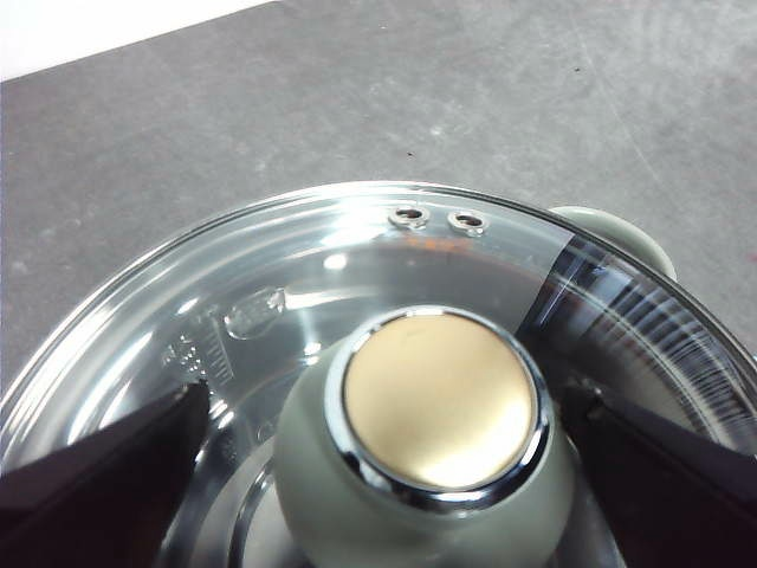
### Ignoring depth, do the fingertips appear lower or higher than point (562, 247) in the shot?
In the shot, the fingertips appear lower than point (562, 247).

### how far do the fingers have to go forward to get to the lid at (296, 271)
I'd say 0.074 m.

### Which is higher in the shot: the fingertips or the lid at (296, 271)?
The lid at (296, 271) is higher in the shot.

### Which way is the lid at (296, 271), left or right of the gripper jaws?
The answer is left.

